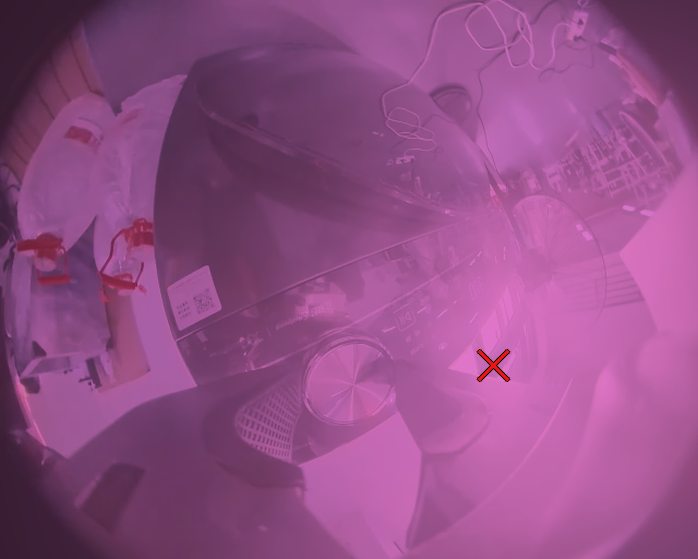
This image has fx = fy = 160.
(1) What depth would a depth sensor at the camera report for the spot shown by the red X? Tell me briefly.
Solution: The depth is 173 centimetres.
